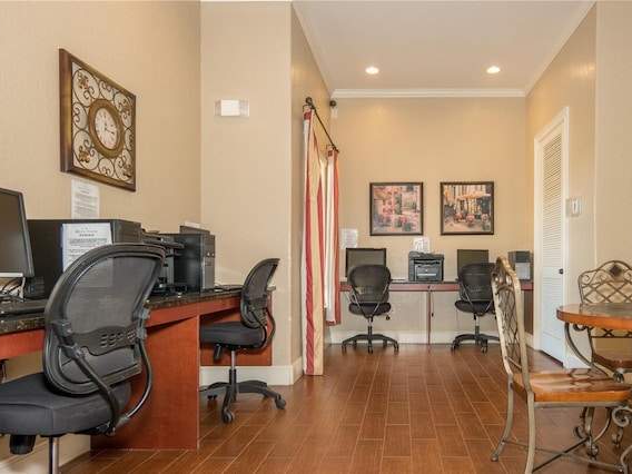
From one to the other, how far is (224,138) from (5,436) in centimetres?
279

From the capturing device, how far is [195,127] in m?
4.45

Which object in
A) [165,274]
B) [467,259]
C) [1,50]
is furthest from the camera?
[467,259]

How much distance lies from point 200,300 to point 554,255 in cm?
412

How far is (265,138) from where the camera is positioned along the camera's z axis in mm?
4519

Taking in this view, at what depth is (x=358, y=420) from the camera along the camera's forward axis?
346 centimetres

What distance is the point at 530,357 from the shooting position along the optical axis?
19.2 ft

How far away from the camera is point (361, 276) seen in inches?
247

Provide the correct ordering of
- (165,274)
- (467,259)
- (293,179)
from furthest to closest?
1. (467,259)
2. (293,179)
3. (165,274)

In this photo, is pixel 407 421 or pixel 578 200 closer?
pixel 407 421

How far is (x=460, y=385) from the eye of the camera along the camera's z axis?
14.6 ft

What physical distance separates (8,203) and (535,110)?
19.2 feet

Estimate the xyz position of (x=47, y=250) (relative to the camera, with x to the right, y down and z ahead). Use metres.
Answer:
(-1.13, 0.06, 2.40)

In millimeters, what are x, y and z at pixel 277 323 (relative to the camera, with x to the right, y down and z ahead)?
(-303, 682, 4506)

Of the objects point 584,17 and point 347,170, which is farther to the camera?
point 347,170

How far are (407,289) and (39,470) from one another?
4.62 m

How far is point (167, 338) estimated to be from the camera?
2.94 metres

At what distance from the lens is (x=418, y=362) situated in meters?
5.55

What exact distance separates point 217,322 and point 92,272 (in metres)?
2.55

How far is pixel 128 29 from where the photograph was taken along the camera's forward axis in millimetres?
3372

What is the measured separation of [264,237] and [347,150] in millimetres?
2965

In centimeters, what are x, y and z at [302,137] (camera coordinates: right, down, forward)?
(-12, -87, 500)

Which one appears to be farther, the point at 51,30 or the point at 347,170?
the point at 347,170
